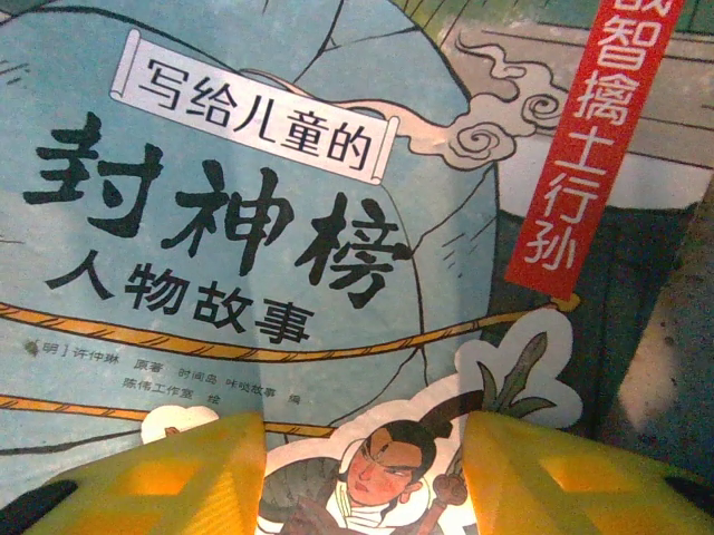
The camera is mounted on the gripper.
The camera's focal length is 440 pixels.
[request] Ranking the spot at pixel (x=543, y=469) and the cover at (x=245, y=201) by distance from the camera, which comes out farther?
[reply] cover at (x=245, y=201)
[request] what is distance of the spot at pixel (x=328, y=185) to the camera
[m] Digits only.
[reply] 0.092
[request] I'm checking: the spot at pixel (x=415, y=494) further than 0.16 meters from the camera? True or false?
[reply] false
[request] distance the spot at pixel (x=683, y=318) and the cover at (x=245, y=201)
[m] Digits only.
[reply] 0.088
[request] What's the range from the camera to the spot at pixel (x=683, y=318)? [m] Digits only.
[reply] 0.079
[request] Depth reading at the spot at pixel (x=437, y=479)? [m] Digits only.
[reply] 0.092
